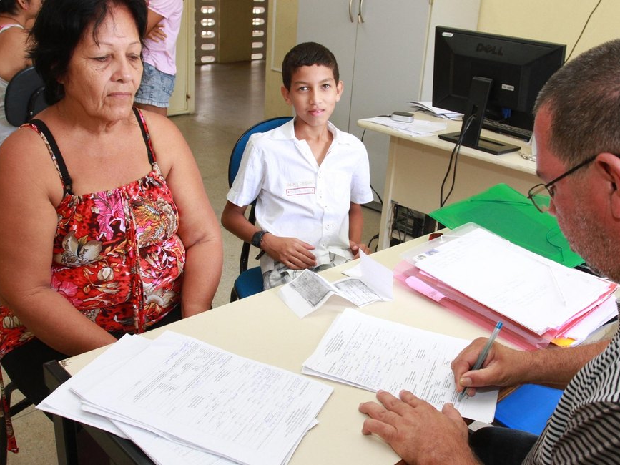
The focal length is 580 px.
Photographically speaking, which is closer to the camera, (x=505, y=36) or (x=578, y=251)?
(x=578, y=251)

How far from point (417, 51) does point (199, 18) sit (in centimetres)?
525

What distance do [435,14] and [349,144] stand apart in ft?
5.91

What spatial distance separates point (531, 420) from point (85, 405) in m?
0.79

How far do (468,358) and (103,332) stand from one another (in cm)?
82

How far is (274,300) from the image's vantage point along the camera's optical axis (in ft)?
4.30

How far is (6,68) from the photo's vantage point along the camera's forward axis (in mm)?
2674

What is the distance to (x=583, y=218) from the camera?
85 cm

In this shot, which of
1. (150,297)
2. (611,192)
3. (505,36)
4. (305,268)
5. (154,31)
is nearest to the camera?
(611,192)

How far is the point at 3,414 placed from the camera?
55.4 inches

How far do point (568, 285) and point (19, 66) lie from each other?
8.21 feet

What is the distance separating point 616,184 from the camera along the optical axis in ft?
2.50

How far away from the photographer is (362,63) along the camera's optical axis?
3730 millimetres

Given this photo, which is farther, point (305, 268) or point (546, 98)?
point (305, 268)

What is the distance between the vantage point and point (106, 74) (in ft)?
4.34

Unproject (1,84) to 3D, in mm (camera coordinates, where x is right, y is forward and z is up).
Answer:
(-1404, 2698, 672)

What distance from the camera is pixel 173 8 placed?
3.24 m

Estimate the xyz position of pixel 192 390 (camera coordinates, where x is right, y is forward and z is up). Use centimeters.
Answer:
(-20, 97, -26)

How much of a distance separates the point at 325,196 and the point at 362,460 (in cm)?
111

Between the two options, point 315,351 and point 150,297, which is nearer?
point 315,351

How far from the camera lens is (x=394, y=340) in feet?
3.87

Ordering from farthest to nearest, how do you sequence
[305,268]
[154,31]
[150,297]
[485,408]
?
[154,31]
[305,268]
[150,297]
[485,408]

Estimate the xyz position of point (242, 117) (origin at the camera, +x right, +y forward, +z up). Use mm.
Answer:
(-690, 5925, 1170)
